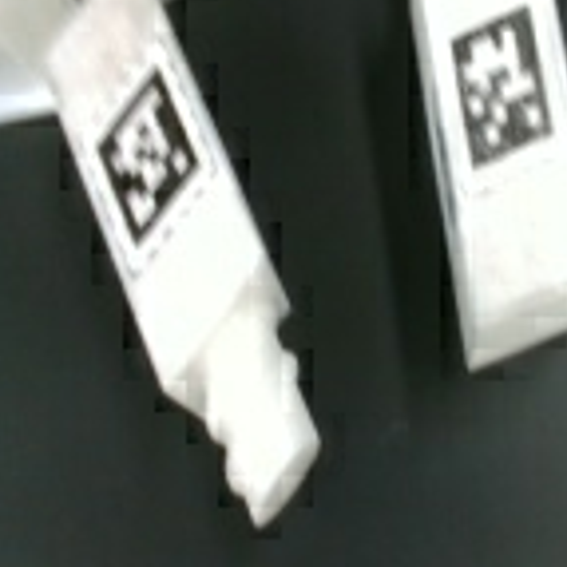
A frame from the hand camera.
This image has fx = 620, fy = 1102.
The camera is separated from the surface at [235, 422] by 6.1 inches.
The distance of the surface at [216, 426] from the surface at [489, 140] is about 3.1 inches.
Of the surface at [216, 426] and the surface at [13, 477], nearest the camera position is the surface at [216, 426].
